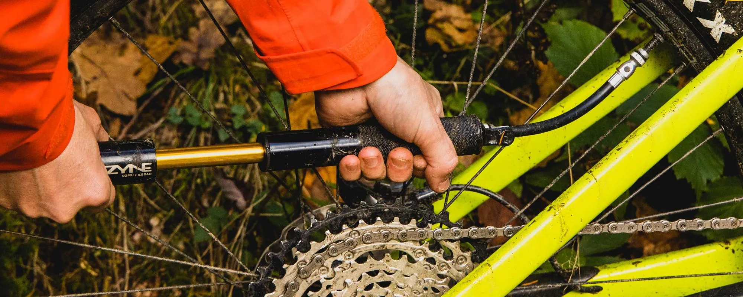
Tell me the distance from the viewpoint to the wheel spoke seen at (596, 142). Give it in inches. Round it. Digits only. 28
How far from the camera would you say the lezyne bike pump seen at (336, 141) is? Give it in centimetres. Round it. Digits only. 64
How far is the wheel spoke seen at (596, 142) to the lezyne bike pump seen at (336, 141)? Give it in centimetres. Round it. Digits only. 21
